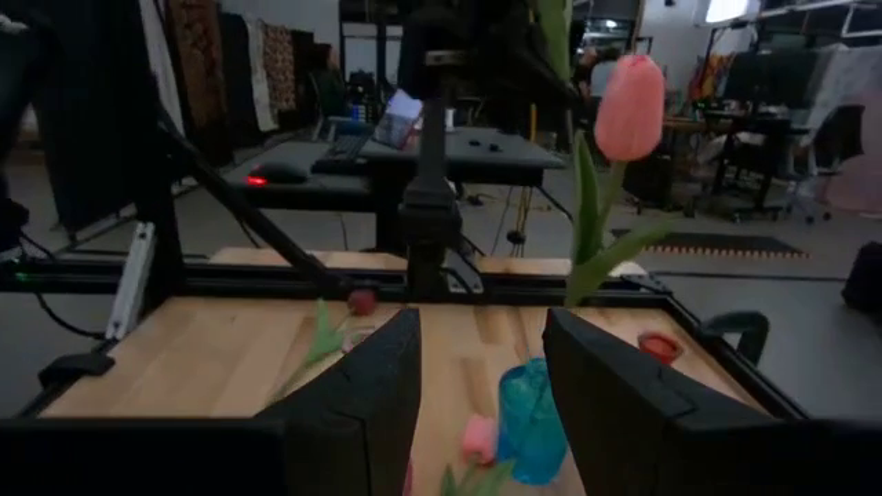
what is distance of the pink tulip at pixel column 631, row 105 to the camera
(in cm) Answer: 19.3
The pink tulip at pixel column 631, row 105 less wide than 4.7 cm? Write 1 for yes and 0 for no. Answer: 1
Length of the pink tulip at pixel column 631, row 105, in cm? Answer: 4.4
